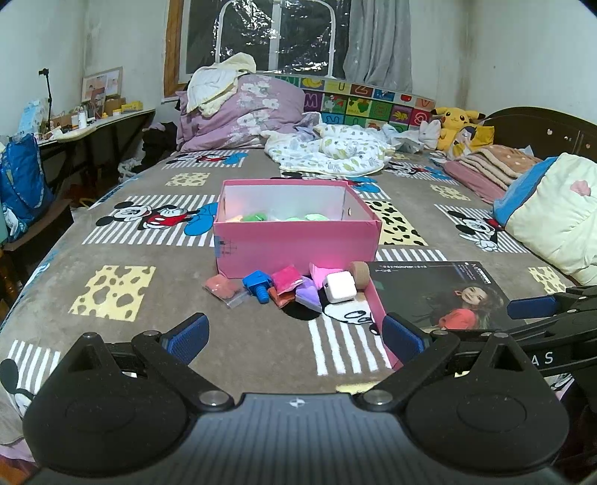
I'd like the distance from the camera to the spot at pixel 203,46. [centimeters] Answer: 148.6cm
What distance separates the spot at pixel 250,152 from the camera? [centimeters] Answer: 127.7cm
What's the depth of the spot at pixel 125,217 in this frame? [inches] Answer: 24.9in
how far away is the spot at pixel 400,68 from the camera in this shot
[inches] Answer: 63.1in
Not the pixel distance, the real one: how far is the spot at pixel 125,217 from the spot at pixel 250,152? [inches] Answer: 30.8in
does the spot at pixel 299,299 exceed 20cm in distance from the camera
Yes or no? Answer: yes
